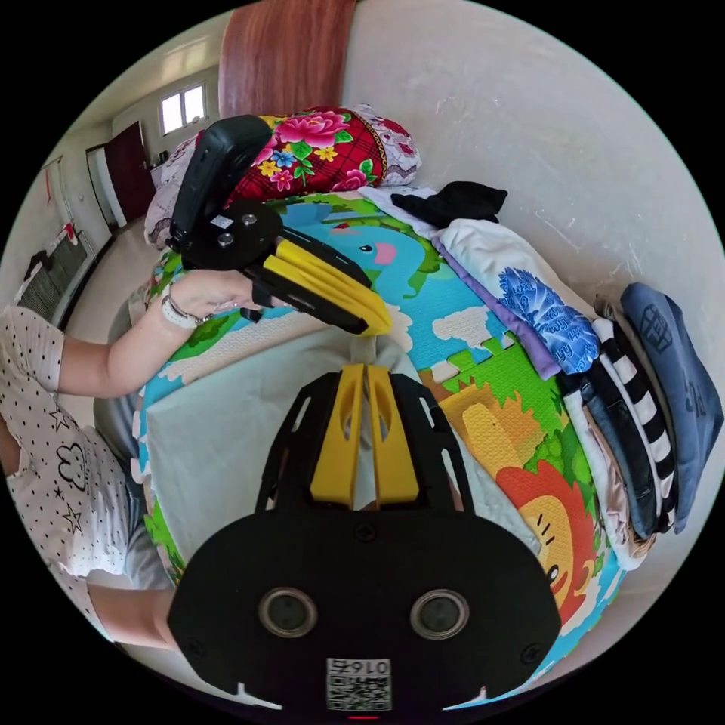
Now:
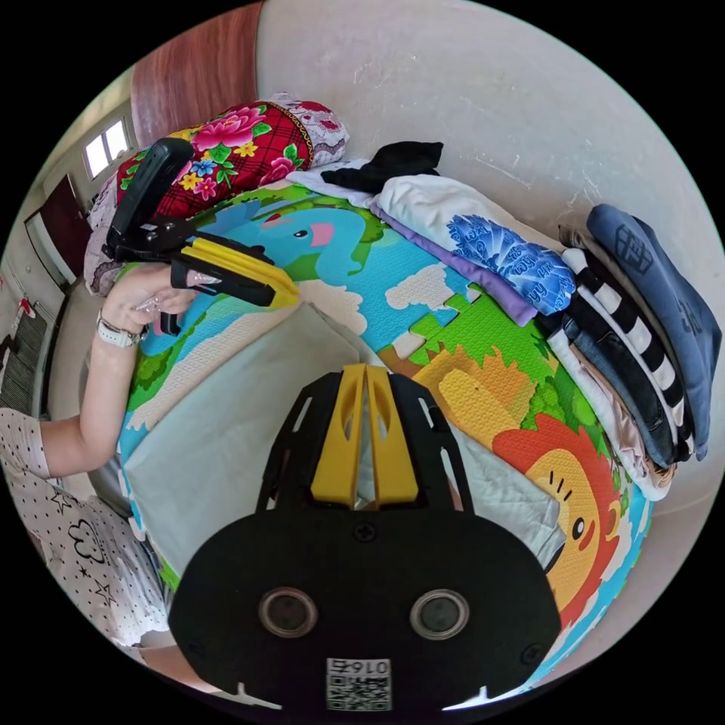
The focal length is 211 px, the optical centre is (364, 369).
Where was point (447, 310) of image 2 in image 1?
[482, 350]
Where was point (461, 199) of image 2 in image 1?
[515, 252]
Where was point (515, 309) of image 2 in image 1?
[541, 363]
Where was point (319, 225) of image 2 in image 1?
[383, 244]
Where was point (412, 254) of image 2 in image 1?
[462, 292]
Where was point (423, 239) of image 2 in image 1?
[474, 281]
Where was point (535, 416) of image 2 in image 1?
[538, 461]
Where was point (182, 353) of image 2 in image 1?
[238, 325]
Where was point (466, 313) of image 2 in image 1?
[498, 357]
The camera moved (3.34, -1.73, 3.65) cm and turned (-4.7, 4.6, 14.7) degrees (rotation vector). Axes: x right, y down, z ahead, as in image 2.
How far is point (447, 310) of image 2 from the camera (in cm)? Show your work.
Match in image 1: (482, 350)
Lens distortion: too large to triangulate
Depth ≈ 34.9 cm
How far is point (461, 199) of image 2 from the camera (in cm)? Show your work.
Match in image 1: (515, 252)
Lens distortion: too large to triangulate
Depth ≈ 36.9 cm
